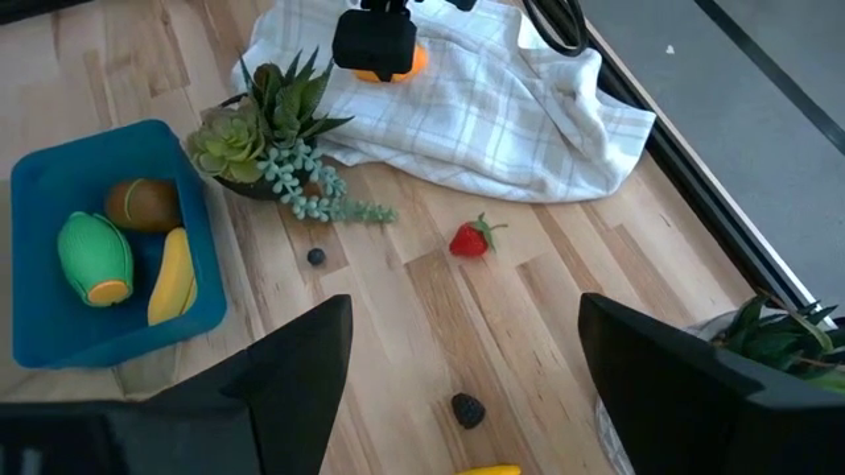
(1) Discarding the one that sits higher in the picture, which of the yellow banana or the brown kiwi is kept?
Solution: The yellow banana
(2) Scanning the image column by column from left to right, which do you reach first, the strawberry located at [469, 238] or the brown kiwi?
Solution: The brown kiwi
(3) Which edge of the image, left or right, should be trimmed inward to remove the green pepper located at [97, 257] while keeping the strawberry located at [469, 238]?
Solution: Left
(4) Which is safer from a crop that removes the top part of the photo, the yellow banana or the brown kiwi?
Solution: The yellow banana
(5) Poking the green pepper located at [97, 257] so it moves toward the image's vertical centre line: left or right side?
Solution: Left
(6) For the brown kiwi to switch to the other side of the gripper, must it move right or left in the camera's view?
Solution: Right
